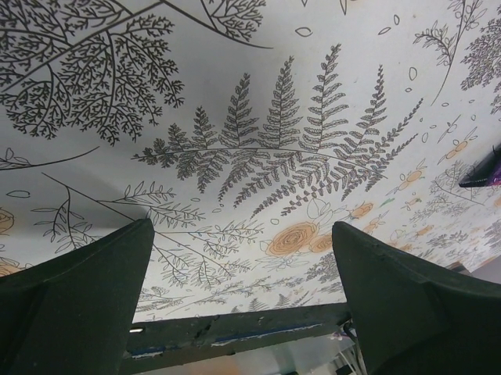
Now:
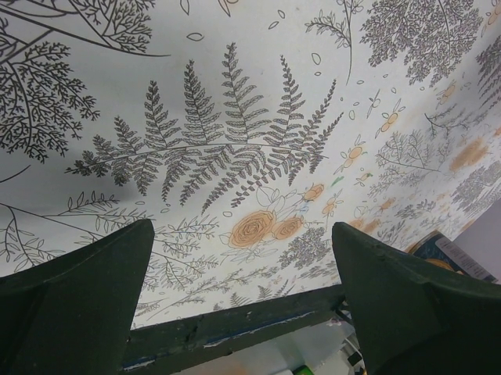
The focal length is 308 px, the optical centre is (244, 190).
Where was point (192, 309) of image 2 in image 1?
[211, 309]
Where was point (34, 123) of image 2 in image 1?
[115, 102]
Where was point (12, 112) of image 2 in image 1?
[96, 88]
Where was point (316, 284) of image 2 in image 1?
[332, 299]
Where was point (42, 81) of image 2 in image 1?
[136, 58]
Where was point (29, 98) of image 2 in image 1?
[117, 74]
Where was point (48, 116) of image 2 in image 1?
[131, 97]
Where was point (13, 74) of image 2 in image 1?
[109, 46]
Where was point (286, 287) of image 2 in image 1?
[304, 299]
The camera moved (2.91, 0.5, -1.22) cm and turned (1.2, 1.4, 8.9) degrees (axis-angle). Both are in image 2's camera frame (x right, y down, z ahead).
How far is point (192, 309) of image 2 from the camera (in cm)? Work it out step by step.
Match in image 1: (211, 309)
Lens distortion: small
Without the rotation = (211, 309) rotated by (-1.2, -1.4, -8.9) degrees = (223, 321)
Disparity in x = 223 − 192 = 31 px
Pixels from centre = 223 − 244 = -21 px
Depth = (focal length × move right − pixels from centre × move ahead) ÷ disparity = (308 × 2.91 − (-21) × (-1.22)) ÷ 31 = (896.28 − 25.62) ÷ 31 = 870.66 ÷ 31 = 28.1 cm
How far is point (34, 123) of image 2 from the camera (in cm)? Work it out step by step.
Match in image 1: (115, 102)
Lens distortion: small
Without the rotation = (115, 102) rotated by (-1.2, -1.4, -8.9) degrees = (95, 130)
Disparity in x = 95 − 34 = 61 px
Pixels from centre = 95 − 244 = -149 px
Depth = (focal length × move right − pixels from centre × move ahead) ÷ disparity = (308 × 2.91 − (-149) × (-1.22)) ÷ 61 = (896.28 − 181.78) ÷ 61 = 714.5 ÷ 61 = 11.7 cm
